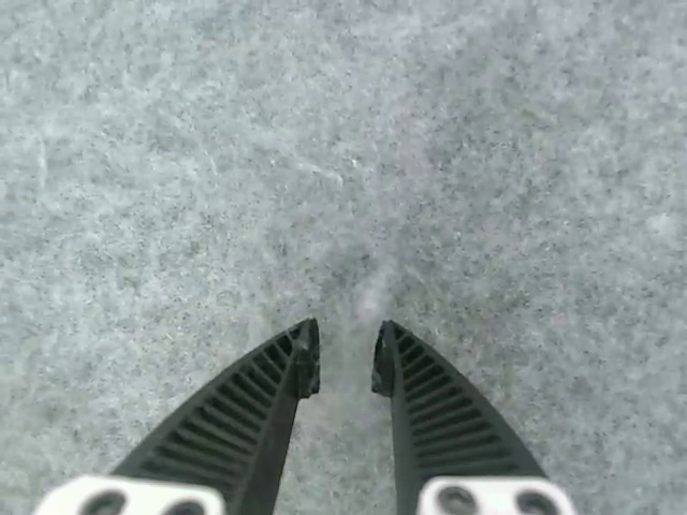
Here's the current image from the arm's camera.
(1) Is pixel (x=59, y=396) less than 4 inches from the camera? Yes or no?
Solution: No.
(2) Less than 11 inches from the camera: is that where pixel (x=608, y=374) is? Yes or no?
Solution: Yes.
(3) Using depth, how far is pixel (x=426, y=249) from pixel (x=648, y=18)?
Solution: 4 inches.
